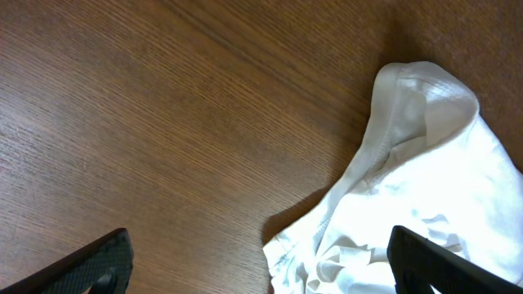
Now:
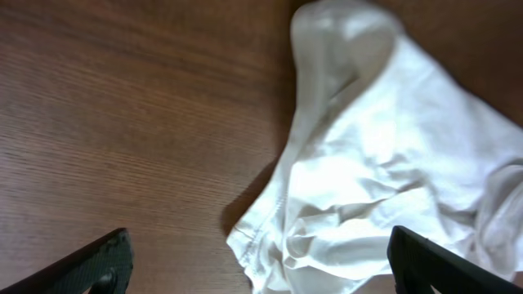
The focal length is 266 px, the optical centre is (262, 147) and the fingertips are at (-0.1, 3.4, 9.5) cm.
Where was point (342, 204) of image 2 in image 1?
[375, 246]
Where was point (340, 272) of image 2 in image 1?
out of view
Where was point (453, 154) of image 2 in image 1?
[498, 232]
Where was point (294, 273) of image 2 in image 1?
out of view
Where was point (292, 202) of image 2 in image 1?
[332, 230]
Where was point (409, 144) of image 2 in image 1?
[456, 210]
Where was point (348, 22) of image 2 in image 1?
[431, 88]
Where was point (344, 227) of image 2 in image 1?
[373, 267]
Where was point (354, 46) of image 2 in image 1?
[430, 109]
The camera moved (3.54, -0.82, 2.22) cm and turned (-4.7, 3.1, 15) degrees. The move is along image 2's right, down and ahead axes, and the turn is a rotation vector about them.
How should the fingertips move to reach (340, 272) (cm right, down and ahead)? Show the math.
Match in image 1: out of view, so can't triangulate
Estimated depth ≈ 22.0 cm
Right of the camera = (x - centre x) × depth / focal length = (340 - 262) × 22.0 / 266 = 6.5 cm
Down from the camera = (y - centre y) × depth / focal length = (272 - 147) × 22.0 / 266 = 10.3 cm
Offset = (right, down, depth) - fingertips = (6.5, 10.3, 22.0) - (-0.1, 3.4, 9.5) = (6.6, 6.9, 12.5) cm
Between the fingers? no
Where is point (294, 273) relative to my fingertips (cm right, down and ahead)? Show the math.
Match in image 1: out of view, so can't triangulate
Estimated depth ≈ 21.9 cm
Right of the camera = (x - centre x) × depth / focal length = (294 - 262) × 21.9 / 266 = 2.6 cm
Down from the camera = (y - centre y) × depth / focal length = (273 - 147) × 21.9 / 266 = 10.4 cm
Offset = (right, down, depth) - fingertips = (2.6, 10.4, 21.9) - (-0.1, 3.4, 9.5) = (2.7, 7.0, 12.4) cm
Between the fingers? no
